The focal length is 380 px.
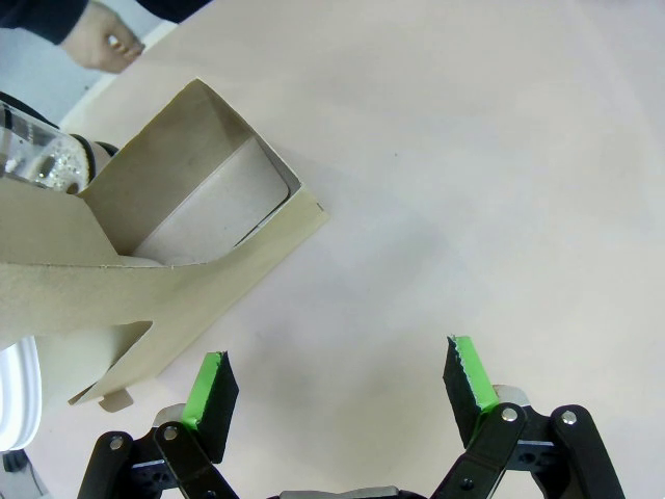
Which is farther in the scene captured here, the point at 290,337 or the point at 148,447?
the point at 290,337

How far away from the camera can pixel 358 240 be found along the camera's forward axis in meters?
0.245

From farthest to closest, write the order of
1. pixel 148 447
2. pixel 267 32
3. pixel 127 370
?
1. pixel 267 32
2. pixel 127 370
3. pixel 148 447

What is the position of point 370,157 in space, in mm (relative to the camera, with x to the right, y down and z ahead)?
(26, -66, 248)

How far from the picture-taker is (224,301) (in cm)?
23.3

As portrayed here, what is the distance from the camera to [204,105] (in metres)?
0.193

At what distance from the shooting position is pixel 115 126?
0.918 ft

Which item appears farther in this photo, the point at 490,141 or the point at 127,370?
the point at 490,141

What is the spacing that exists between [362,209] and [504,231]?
9.6 centimetres

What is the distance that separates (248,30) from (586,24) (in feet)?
0.968

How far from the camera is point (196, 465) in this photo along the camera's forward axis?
0.247 ft

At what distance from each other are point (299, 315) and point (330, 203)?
77mm

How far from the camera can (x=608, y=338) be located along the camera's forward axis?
214 mm

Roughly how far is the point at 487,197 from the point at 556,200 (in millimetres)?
52

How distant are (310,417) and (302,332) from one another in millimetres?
60

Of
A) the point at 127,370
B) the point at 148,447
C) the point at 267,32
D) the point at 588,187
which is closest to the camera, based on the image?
the point at 148,447

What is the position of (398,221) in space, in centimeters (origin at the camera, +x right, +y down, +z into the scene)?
(4.3, -2.2, 24.2)

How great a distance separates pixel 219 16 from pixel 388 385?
32.7 centimetres

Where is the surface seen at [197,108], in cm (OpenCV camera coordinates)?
(-7.5, -8.2, 19.1)

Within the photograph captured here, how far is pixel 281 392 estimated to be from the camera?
0.801 feet

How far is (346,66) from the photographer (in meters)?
0.255

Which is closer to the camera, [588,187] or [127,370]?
[127,370]

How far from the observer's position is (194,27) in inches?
10.92
